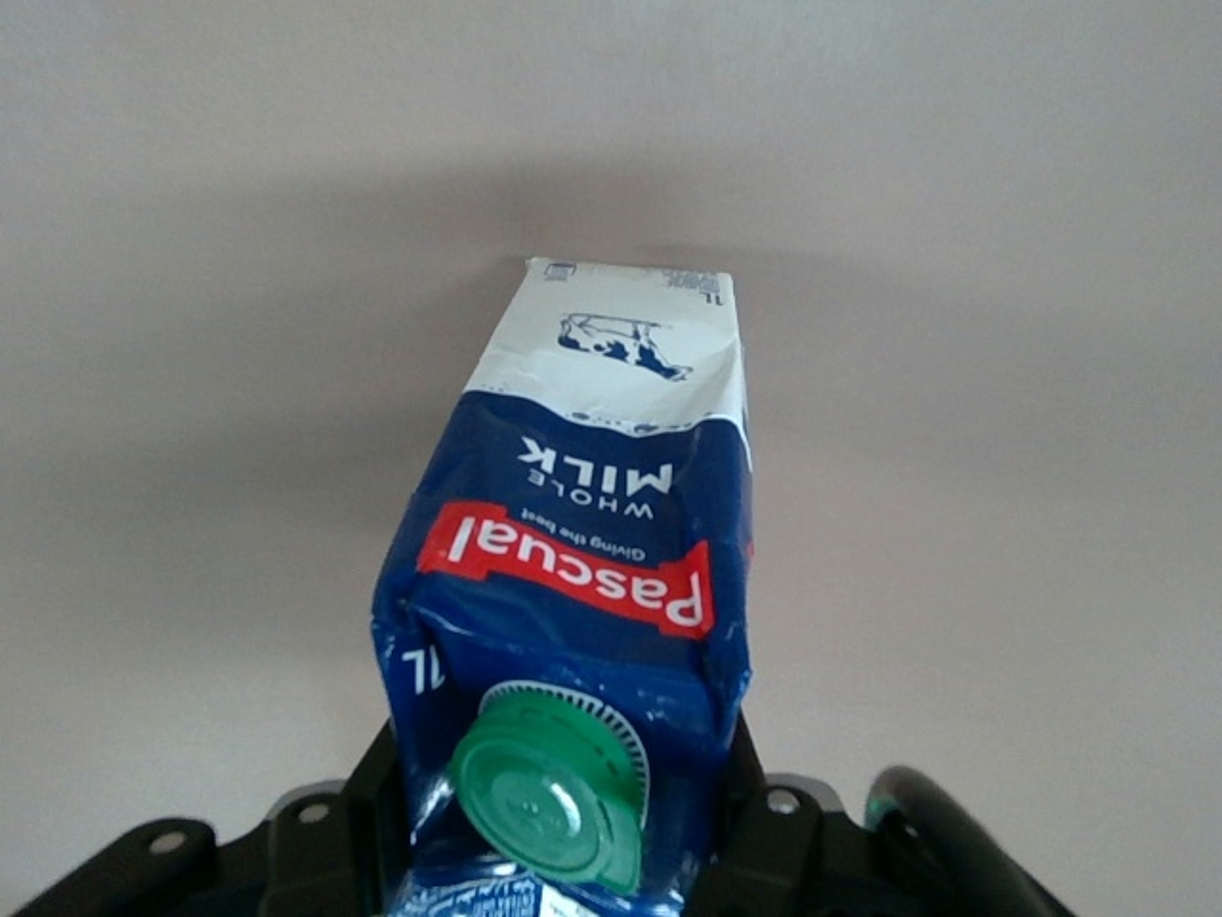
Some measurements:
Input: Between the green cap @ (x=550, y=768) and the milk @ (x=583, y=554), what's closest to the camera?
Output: Going with the green cap.
